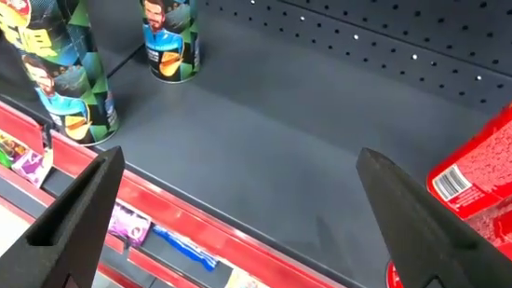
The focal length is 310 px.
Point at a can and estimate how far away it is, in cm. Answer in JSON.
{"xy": [44, 24], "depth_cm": 21.5}
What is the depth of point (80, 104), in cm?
28.2
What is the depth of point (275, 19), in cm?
43.3
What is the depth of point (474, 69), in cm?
36.0
